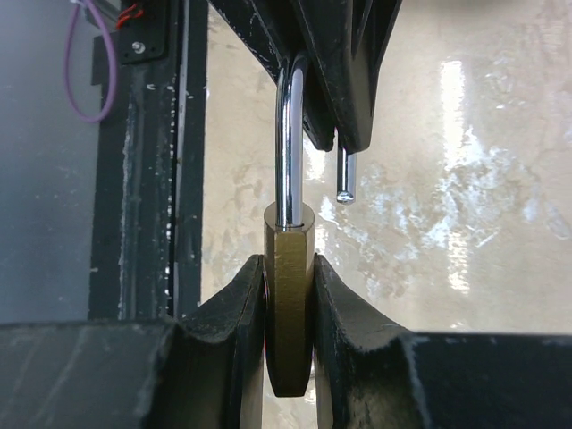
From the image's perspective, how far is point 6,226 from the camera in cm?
47.5

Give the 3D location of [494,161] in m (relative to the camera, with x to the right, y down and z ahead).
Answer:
(0.171, -0.050, 0.296)

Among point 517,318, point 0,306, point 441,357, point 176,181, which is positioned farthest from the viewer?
point 0,306

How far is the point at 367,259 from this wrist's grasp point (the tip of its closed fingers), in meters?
0.189

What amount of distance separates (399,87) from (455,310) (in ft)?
0.678

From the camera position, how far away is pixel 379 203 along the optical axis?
325 mm

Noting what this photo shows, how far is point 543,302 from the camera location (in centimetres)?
27.5

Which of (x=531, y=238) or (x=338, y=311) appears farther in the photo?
(x=531, y=238)

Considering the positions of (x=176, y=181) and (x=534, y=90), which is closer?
(x=534, y=90)

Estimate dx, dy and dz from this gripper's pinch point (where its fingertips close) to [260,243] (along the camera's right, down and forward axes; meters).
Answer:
(-0.032, 0.006, 0.211)

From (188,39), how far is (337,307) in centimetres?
42.7

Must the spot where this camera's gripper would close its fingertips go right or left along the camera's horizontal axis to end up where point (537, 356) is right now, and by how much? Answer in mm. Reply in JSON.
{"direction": "right", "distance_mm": 24}

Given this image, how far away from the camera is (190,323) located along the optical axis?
0.248ft

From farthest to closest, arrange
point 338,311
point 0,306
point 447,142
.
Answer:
point 0,306, point 447,142, point 338,311

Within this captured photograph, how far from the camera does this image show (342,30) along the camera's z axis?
9.0 cm

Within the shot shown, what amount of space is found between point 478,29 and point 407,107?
0.296 feet

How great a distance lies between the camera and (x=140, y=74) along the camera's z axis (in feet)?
1.401

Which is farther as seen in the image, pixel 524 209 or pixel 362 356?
pixel 524 209

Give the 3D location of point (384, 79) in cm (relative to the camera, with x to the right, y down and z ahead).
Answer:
(8.7, -13.4, 33.2)

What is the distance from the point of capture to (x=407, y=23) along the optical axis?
330 millimetres

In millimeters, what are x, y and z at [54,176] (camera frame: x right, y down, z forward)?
(-314, -57, 457)

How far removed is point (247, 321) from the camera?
0.079 m

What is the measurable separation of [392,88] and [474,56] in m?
0.073

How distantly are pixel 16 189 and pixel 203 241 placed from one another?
0.996 feet

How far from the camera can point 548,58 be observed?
28.9 centimetres

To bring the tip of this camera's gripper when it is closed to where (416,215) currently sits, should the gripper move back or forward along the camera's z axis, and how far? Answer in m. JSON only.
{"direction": "forward", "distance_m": 0.164}

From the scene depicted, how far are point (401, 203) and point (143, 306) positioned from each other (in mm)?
301
